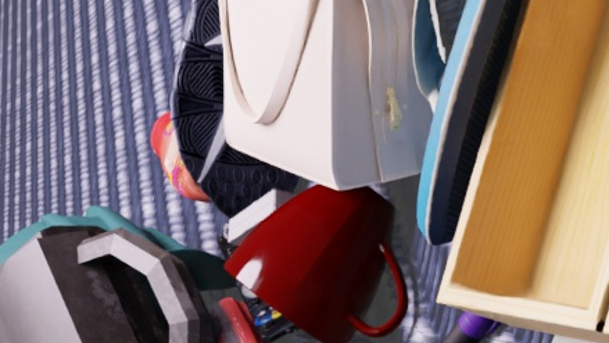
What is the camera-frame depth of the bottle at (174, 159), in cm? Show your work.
Opposite edges: (159, 115), (200, 202)
Real size across the line of sight: about 8.1 cm
Size in pixels = sqrt((200 - 159)^2 + (202 - 115)^2) = 96 px
Focal length: about 1270 px
Depth = focal length * real size / size in pixels = 1270 * 8.1 / 96 = 107.2 cm
